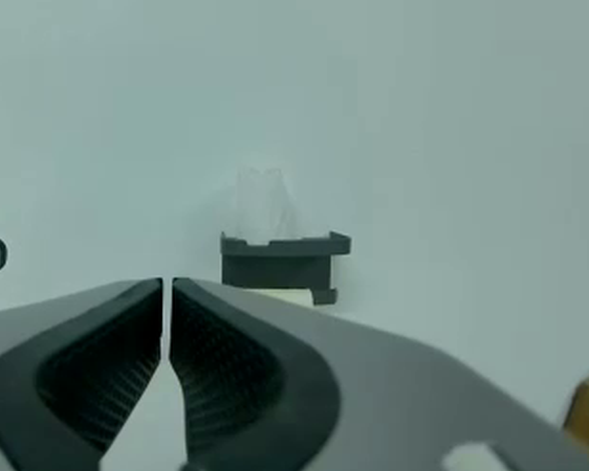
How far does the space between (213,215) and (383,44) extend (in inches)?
16.47

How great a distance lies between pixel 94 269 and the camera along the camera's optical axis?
1.307ft

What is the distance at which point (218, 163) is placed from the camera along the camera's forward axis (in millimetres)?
425

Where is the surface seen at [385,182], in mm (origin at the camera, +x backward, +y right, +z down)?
(-479, 145, -76)

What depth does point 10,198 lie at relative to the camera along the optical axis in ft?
1.158

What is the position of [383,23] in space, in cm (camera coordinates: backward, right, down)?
(-46.4, 19.4, -36.0)

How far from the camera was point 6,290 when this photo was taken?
369mm

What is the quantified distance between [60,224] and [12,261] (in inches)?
5.19

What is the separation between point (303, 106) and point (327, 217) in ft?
0.579

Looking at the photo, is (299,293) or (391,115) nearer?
(299,293)

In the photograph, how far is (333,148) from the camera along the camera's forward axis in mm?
459

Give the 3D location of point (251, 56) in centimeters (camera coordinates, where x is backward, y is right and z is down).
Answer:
(-42.1, -5.4, -29.2)

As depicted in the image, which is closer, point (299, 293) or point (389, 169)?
point (299, 293)

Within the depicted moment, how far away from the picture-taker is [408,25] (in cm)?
47.4

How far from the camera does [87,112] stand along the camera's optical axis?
36.9 cm

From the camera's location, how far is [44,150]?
1.176 ft

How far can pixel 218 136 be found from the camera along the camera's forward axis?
0.422m

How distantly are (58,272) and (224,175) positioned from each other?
32.8cm

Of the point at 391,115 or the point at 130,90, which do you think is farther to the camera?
the point at 391,115

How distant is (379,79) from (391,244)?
265 millimetres

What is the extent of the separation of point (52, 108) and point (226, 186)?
14.03 inches
